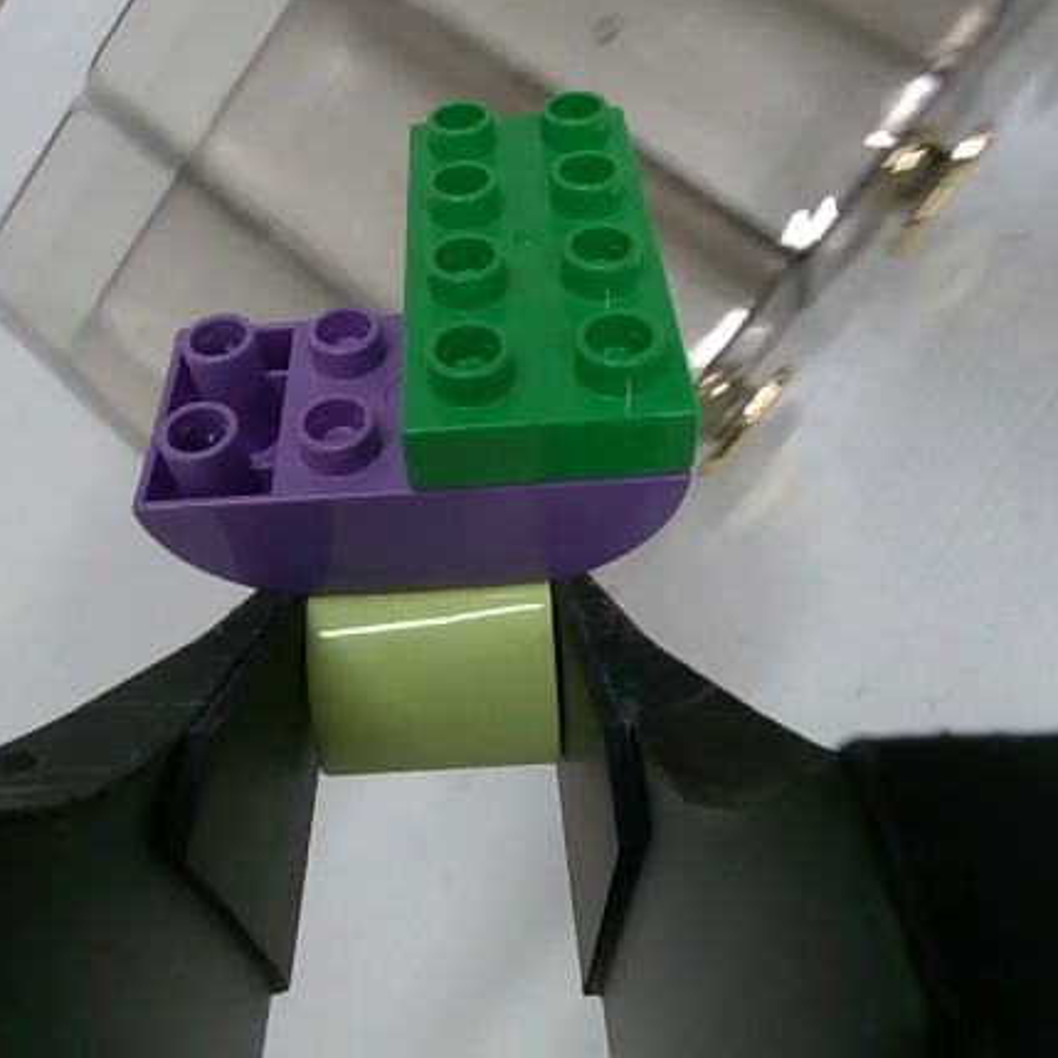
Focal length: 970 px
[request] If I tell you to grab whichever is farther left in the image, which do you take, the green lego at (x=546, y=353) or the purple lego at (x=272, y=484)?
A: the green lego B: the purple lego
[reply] B
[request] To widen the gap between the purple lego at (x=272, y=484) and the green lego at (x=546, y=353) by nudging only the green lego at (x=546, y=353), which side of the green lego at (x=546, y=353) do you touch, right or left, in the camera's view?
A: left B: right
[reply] A
